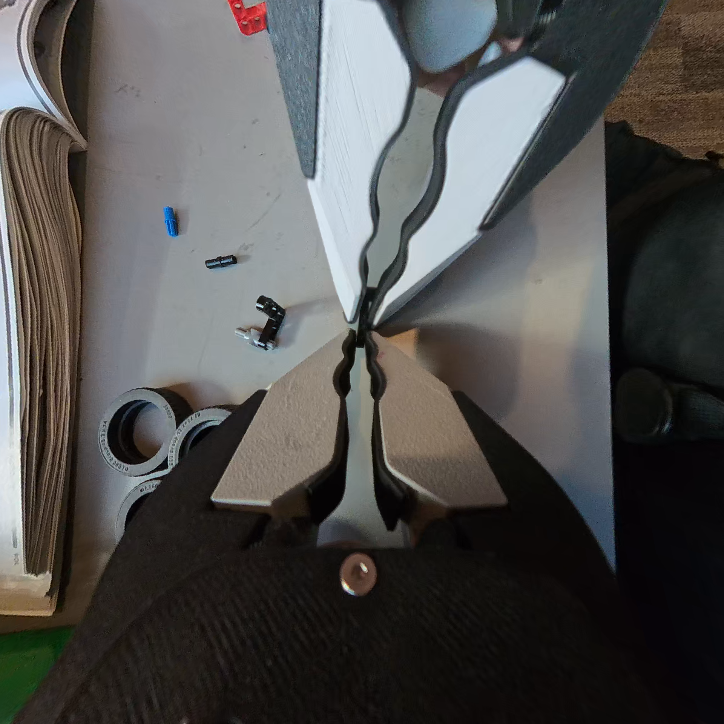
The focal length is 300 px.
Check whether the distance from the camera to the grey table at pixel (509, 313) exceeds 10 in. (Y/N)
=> N.
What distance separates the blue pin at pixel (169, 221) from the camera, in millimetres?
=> 172 mm.
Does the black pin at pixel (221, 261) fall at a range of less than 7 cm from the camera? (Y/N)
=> N.
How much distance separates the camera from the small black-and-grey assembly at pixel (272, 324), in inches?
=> 6.1 in.
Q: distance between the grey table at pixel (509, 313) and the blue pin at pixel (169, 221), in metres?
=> 0.190 m.
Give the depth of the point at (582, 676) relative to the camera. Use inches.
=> 1.6 in.
